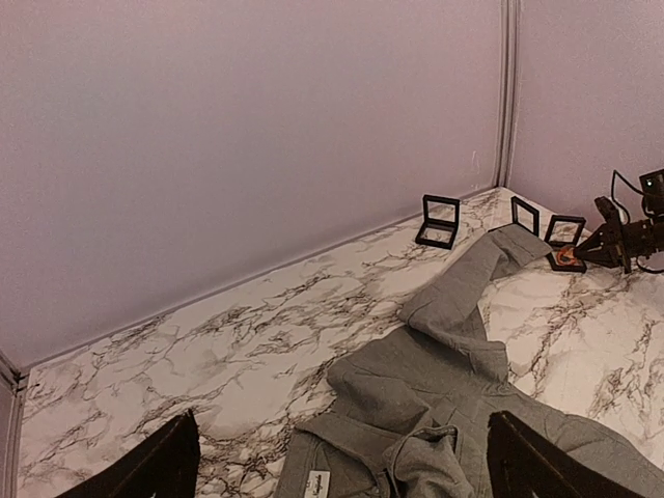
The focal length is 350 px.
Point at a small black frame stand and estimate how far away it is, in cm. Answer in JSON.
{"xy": [432, 223], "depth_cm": 67.7}
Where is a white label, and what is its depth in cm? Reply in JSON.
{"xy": [314, 487], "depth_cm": 29.4}
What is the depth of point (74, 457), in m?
0.313
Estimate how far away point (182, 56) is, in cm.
40.2
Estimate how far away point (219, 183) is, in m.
0.520
